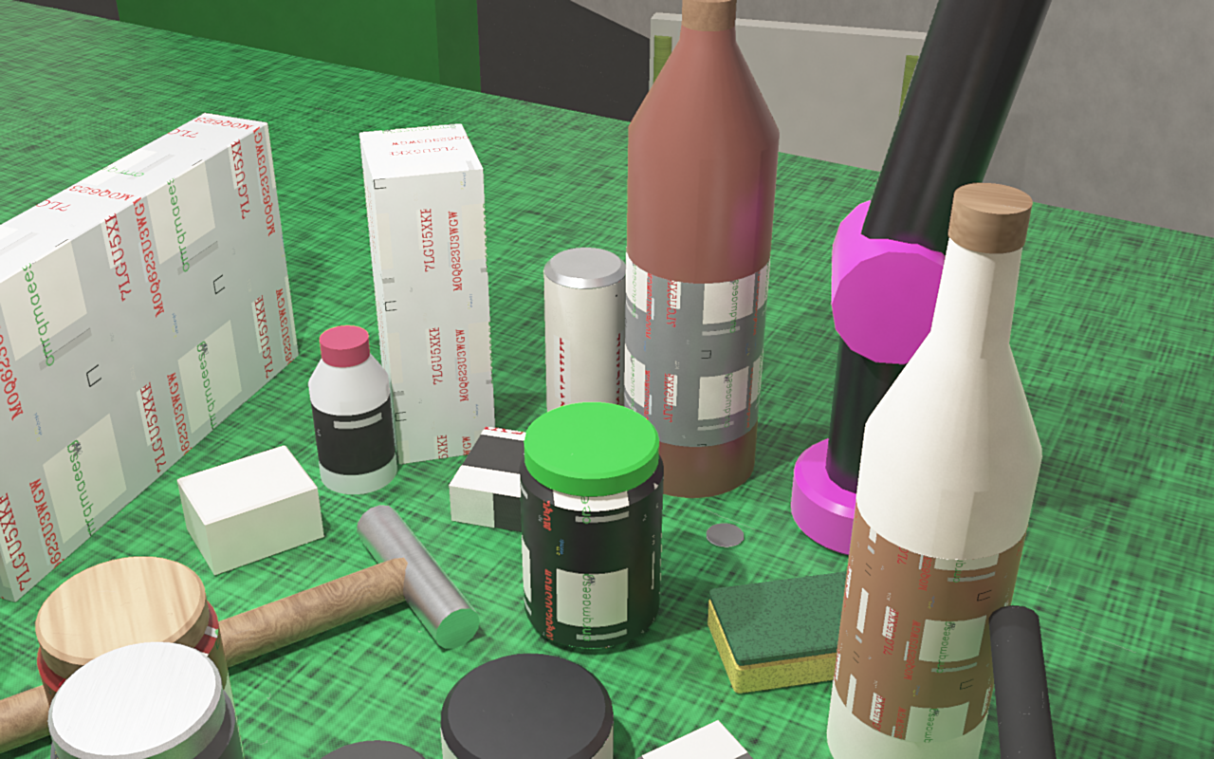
- How far off is the bottle seen at column 700, row 255 from whoever took this picture?
- Approx. 30.4 in
- For this image, is the camera closer to the jar seen at column 591, row 524 or not, when compared with the can seen at column 585, row 327?
- Yes
- Please tell me the depth of pixel column 616, row 479 as seen from the camera.
- Approx. 26.8 in
- Which is farther from the spot the photo was taken from, pixel column 32, row 694 or the block seen at column 250, row 509?
- The block seen at column 250, row 509
- Tell me how far into the scene pixel column 1088, row 180 sits, measured from the camera.
- Approx. 127.1 in
